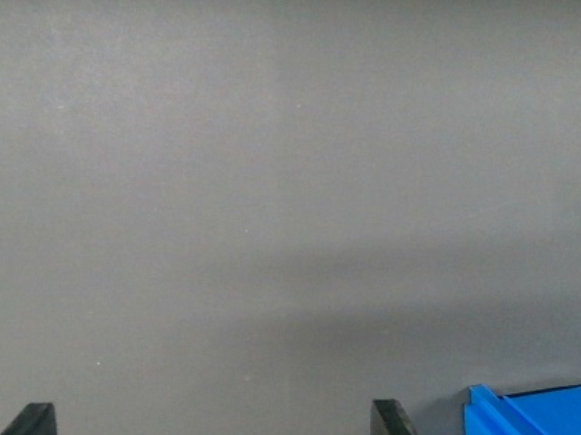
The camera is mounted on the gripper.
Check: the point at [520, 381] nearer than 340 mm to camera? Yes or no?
No
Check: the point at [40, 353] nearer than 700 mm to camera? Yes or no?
Yes
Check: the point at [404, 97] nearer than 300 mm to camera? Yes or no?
No
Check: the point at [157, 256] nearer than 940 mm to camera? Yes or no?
Yes
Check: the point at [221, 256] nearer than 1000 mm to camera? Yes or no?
Yes
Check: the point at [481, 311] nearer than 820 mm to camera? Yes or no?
Yes
